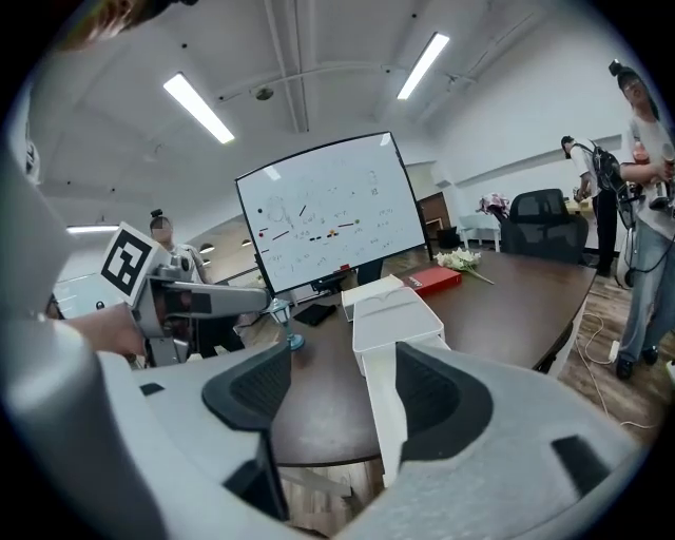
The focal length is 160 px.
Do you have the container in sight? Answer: Yep
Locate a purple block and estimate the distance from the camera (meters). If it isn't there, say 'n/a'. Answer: n/a
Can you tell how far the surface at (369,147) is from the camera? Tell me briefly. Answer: Looks like 0.96 m.
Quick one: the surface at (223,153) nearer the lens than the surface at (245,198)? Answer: Nope
